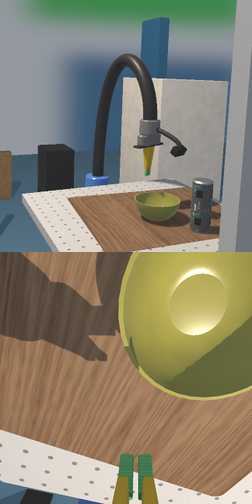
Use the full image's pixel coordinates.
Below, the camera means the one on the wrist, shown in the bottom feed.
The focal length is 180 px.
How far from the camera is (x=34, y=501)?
1582 millimetres

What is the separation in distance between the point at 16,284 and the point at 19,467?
25.1 centimetres

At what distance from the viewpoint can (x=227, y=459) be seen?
25.2 cm

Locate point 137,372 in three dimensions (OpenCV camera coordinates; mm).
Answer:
(13, -6, 196)

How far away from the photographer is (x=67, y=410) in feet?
0.742

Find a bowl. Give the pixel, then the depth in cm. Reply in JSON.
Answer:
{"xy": [215, 316], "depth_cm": 16.1}

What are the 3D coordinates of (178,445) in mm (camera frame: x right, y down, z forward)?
(70, 90, 243)

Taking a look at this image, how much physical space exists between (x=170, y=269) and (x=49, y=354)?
13.8 centimetres

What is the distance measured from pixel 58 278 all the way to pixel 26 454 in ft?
0.773

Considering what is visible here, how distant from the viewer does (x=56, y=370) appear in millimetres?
202

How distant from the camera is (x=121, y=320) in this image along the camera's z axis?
12.0 cm

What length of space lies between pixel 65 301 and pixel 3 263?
2.11 inches

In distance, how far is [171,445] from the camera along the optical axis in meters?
0.244

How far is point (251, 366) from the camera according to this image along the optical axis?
14.5 centimetres

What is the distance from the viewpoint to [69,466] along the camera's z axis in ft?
0.906
